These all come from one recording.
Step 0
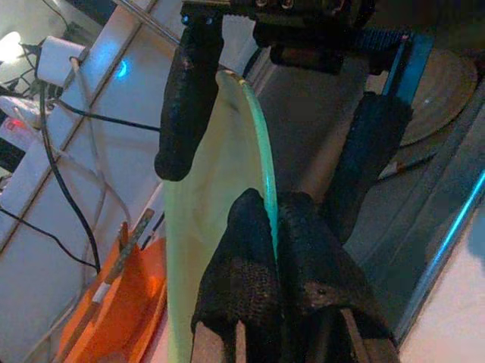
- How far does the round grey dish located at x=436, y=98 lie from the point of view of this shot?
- It's about 378 mm away.
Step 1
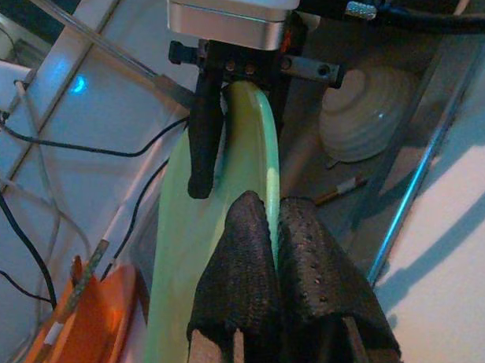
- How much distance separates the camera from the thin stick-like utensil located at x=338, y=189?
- The thin stick-like utensil located at x=338, y=189 sits about 429 mm away.
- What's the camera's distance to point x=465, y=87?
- Around 153 mm.
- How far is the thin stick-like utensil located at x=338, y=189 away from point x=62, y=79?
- Somewhere around 435 mm.
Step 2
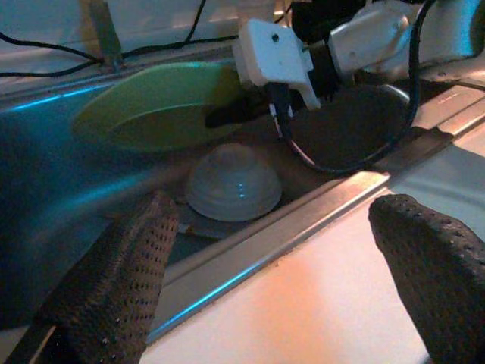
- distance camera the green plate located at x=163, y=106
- Roughly 255 mm from the viewpoint.
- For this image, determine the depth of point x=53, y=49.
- 430 mm from the camera.
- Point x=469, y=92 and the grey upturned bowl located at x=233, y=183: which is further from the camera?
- The grey upturned bowl located at x=233, y=183, it's more distant.
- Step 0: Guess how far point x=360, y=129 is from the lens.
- That's 113 mm.
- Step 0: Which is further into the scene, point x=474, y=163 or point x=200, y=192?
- I'd go with point x=200, y=192.
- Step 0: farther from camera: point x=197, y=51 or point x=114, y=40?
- Point x=114, y=40, it's more distant.
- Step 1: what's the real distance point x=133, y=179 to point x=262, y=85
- It comes to 425 mm.
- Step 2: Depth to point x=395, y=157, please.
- The camera is 232 mm from point x=395, y=157.
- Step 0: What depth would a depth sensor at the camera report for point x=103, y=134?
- About 489 mm.
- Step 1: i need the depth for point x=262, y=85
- Its depth is about 159 mm.
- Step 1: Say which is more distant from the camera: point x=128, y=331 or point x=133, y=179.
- It would be point x=133, y=179.
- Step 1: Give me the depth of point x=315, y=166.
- Somewhere near 501 mm.
